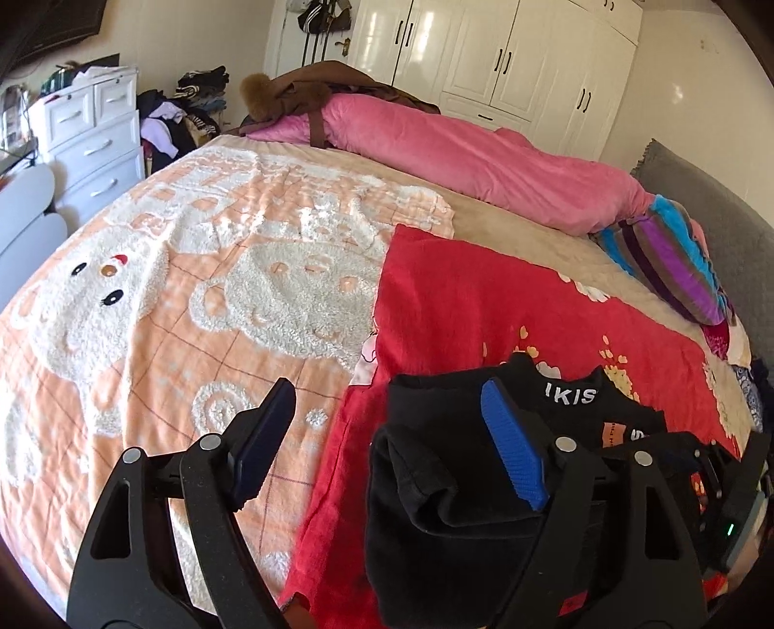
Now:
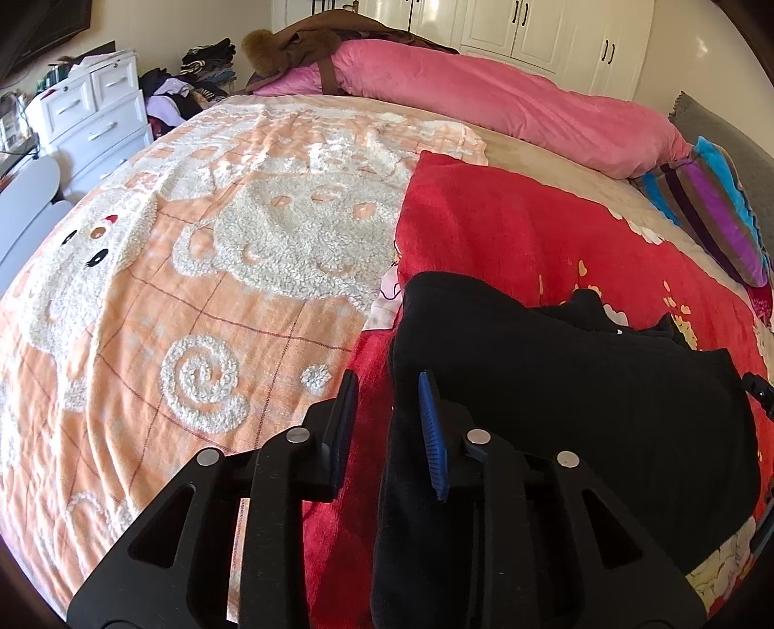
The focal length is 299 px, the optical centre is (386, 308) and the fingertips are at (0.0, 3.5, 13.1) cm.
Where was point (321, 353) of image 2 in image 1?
[319, 400]
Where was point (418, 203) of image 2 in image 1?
[391, 283]
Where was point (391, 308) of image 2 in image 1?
[369, 369]
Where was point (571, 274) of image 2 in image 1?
[513, 338]
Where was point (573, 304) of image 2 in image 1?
[509, 365]
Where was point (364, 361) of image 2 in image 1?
[351, 407]
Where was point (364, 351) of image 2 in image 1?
[350, 400]
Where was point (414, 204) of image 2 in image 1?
[388, 283]
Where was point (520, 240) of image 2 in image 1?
[472, 314]
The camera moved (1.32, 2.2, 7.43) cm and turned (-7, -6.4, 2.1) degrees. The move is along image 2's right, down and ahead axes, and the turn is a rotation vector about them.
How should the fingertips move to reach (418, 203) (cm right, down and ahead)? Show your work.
Same point in image 1: (391, 283)
Lens distortion: too large to triangulate
Depth ≈ 24.9 cm
Right of the camera ≈ 2.7 cm
Down from the camera ≈ -9.2 cm
Offset = (right, down, depth) − fingertips = (2.7, -9.2, 24.9) − (0.0, 3.5, 13.1) = (2.7, -12.7, 11.8) cm
Would the fingertips close on that exact spot? no
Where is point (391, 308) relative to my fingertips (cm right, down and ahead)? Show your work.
Same point in image 1: (369, 369)
Lens distortion: small
With the camera's turn undone = (369, 369) rotated by (7, 6.4, -2.1) degrees = (404, 332)
Shift in y = 332 − 308 = 24 px
Pixels from centre = 332 − 308 = 24 px
Depth = (focal length × move down − pixels from centre × move ahead) / shift = (299 × 2.2 − 24 × 7.43) / 24 = (657.8 − 178.32) / 24 = 479.48 / 24 = 20.0 cm
Right of the camera = (x − centre x) × depth / focal length = (391 − 386) × 20.0 / 299 = 0.3 cm
Down from the camera = (y − centre y) × depth / focal length = (308 − 308) × 20.0 / 299 = 0.0 cm
Offset = (right, down, depth) − fingertips = (0.3, 0.0, 20.0) − (0.0, 3.5, 13.1) = (0.3, -3.5, 6.9) cm
Would the fingertips close on that exact spot? no
